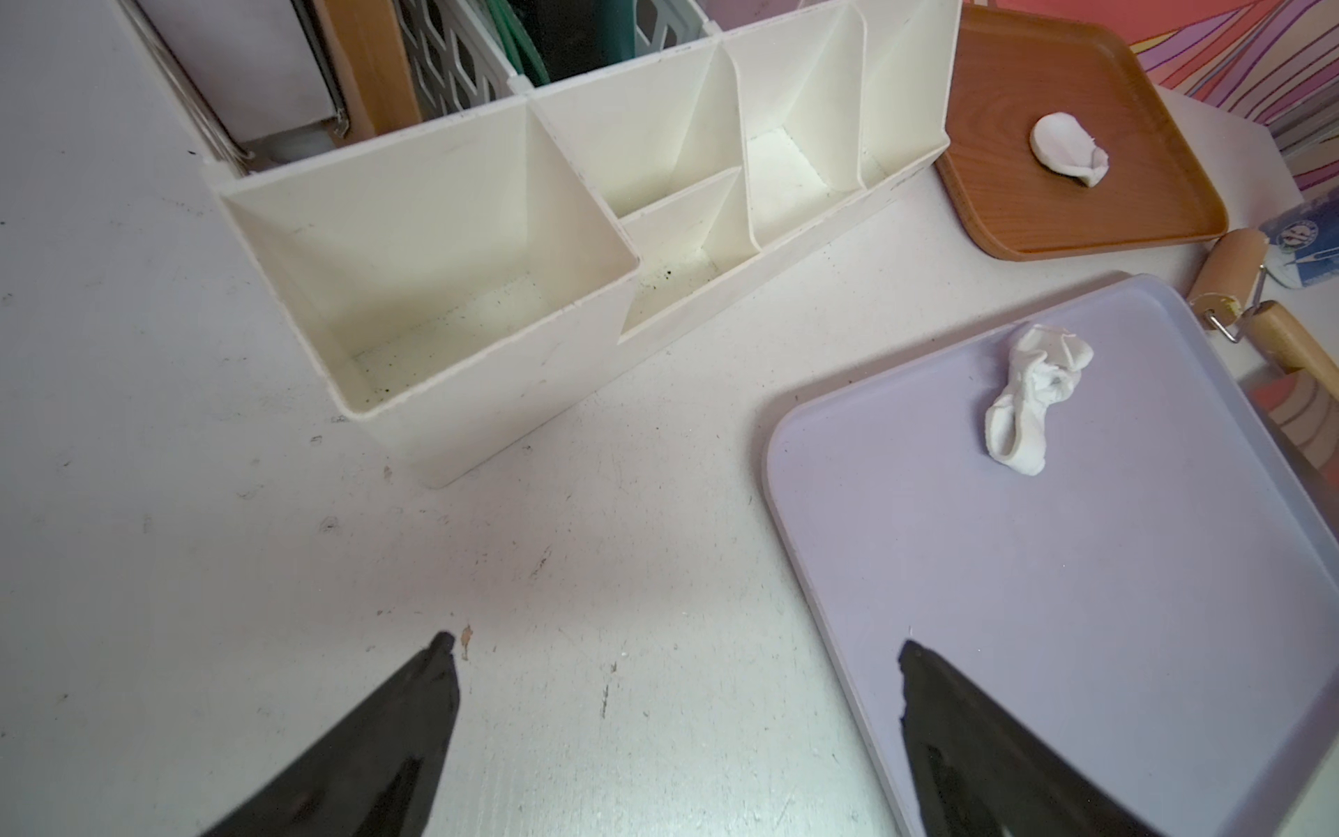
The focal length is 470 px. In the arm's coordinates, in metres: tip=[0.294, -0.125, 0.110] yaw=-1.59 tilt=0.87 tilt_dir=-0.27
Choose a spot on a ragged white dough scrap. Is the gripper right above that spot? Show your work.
Ragged white dough scrap: at (1028, 406)
Going straight down, the gripper lands at: (599, 642)
Gap right in the picture ≈ 0.239 m
Gap up in the picture ≈ 0.114 m
Picture right, in the arm's axes = (cos(yaw), sin(yaw)) = (cos(-1.59), sin(-1.59)) = (-0.019, -1.000)
Picture up, in the arm's axes = (-sin(yaw), cos(yaw)) = (1.000, -0.019)
Move = gap right × picture right + gap up × picture up = 0.239 × (-0.019, -1.000) + 0.114 × (1.000, -0.019) = (0.109, -0.241) m
Goal = tip + move = (0.294, -0.125) + (0.109, -0.241) = (0.403, -0.366) m
Distance to move = √(0.109² + (-0.241)²) = 0.265 m
Lined up (within 0.02 m)? 0.265 ≥ 0.02, so no
